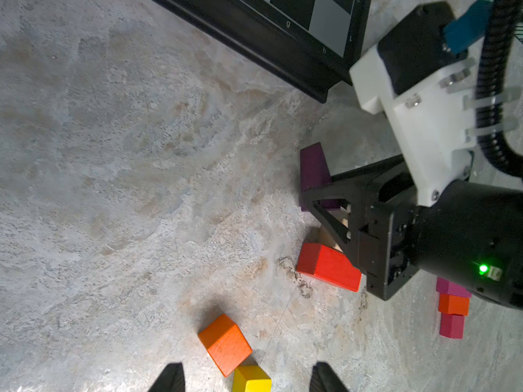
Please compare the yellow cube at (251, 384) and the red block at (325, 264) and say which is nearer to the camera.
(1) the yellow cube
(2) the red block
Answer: (1)
